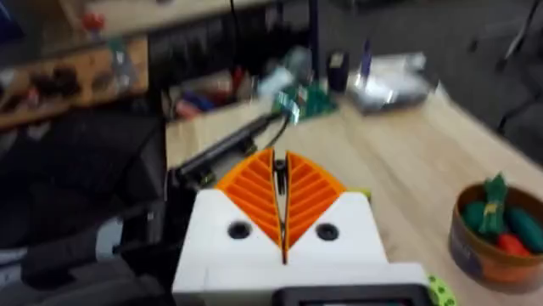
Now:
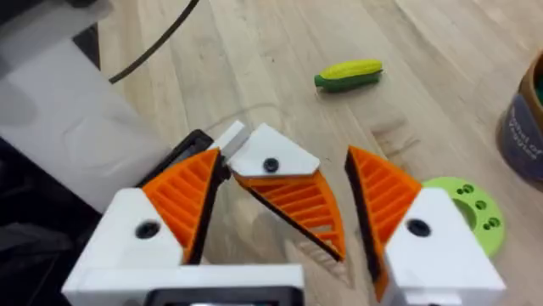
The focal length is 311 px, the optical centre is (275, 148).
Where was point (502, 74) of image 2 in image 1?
[448, 205]
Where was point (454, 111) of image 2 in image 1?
[420, 227]
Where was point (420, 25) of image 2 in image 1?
[394, 169]
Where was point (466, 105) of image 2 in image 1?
[427, 224]
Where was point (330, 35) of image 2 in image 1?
[335, 170]
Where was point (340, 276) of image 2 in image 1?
out of view
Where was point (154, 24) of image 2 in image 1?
hidden
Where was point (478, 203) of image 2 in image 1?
[438, 288]
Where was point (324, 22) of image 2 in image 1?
[331, 162]
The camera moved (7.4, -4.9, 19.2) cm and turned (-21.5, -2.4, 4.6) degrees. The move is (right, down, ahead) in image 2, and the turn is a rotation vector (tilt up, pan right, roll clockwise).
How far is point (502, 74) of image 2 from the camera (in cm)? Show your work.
Match in image 1: (448, 205)
Lens distortion: small
Corrected for the turn = (448, 205) rotated by (21.5, 2.4, -4.6) degrees = (467, 72)
Shift in x = 467 - 502 = -35 px
Pixels from centre = 467 - 275 = 192 px
Depth = (focal length * move right - pixels from centre * move ahead) / shift = (311 * 7.4 - 192 * 19.2) / (-35) = (2301.4 - 3686.4) / (-35) = -1385 / (-35) = 39.6 cm
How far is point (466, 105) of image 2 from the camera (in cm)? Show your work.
Match in image 1: (427, 224)
Lens distortion: small
Corrected for the turn = (427, 224) rotated by (21.5, 2.4, -4.6) degrees = (442, 93)
Shift in x = 442 - 466 = -24 px
Pixels from centre = 442 - 275 = 167 px
Depth = (focal length * move right - pixels from centre * move ahead) / shift = (311 * 7.4 - 167 * 19.2) / (-24) = (2301.4 - 3206.4) / (-24) = -905 / (-24) = 37.7 cm
